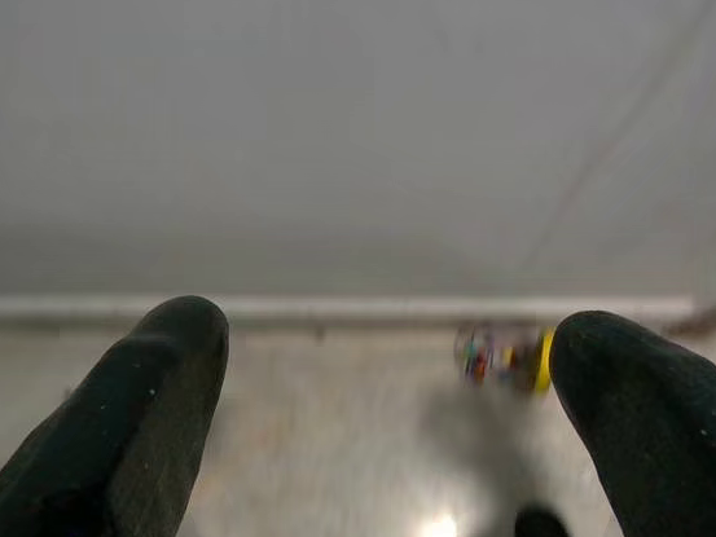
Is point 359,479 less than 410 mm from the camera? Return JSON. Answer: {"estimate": false}
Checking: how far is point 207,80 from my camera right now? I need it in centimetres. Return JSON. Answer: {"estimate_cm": 29.5}
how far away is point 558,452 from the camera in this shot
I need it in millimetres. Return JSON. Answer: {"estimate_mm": 660}
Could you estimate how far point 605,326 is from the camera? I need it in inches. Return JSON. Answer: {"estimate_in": 3.5}
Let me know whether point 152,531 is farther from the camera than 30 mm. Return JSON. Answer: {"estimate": true}
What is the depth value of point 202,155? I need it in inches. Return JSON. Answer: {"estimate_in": 13.8}
